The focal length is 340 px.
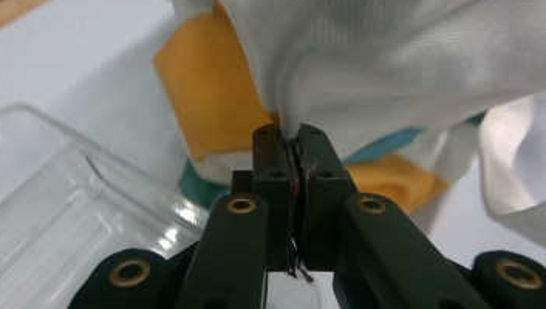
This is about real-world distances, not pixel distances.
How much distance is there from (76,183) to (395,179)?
19.5 centimetres

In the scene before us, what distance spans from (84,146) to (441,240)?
0.237 m

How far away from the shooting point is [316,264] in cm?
8.6

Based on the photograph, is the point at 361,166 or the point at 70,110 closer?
the point at 361,166

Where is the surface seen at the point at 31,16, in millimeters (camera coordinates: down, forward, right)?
(-131, 299, -228)

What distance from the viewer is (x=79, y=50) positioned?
277 millimetres

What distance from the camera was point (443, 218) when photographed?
8.27 inches

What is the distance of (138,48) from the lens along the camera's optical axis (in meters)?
0.282

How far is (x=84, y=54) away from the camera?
275 mm

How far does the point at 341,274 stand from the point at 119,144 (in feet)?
0.635

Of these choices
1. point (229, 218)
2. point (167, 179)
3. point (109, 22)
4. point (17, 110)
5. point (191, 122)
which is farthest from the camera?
point (109, 22)

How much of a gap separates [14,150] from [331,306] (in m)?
0.226

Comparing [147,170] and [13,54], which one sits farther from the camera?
[13,54]

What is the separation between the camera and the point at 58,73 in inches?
10.27

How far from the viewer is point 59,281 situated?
6.94 inches

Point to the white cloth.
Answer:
[392, 33]

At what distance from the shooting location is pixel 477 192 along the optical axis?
0.220 metres

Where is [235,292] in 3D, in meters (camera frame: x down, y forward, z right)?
(0.021, 0.052, -0.006)
